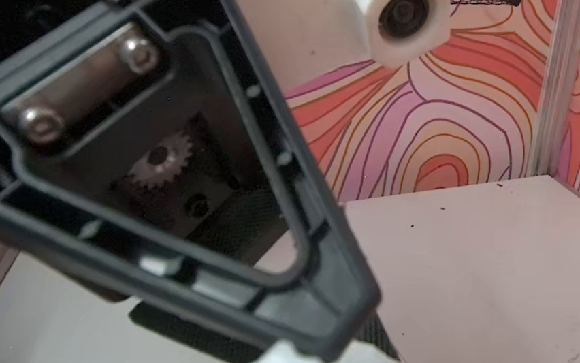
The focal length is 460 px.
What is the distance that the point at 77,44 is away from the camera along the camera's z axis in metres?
0.107

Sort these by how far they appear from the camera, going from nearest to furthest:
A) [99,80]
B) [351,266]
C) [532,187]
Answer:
[351,266]
[99,80]
[532,187]

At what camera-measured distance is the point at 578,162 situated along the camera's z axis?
65.3 cm

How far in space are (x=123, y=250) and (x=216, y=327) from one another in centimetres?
2.3

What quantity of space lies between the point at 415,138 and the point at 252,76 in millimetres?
604

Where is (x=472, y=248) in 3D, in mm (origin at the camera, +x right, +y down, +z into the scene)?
(219, 76, 523)

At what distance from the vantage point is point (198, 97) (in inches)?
4.55

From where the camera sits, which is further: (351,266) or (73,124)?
(73,124)

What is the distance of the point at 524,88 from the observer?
2.167 ft

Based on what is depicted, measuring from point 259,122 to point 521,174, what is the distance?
2.427 ft

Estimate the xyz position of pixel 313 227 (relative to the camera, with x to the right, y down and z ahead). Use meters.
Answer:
(0.005, 0.008, 0.092)

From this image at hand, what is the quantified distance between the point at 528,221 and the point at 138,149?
1.885ft

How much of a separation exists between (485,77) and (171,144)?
631 mm

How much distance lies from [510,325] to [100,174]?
16.46 inches

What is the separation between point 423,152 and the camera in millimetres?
688

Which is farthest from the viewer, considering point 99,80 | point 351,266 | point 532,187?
point 532,187

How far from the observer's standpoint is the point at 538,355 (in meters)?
0.383

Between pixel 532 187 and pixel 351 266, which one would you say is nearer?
pixel 351 266

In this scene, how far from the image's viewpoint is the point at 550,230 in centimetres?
54.4

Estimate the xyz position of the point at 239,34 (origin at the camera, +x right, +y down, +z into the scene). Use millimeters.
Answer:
(-10, -31, 105)

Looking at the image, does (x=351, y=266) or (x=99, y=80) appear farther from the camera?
(x=99, y=80)

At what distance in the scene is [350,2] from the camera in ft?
0.489

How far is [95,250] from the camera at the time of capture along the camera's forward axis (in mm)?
95
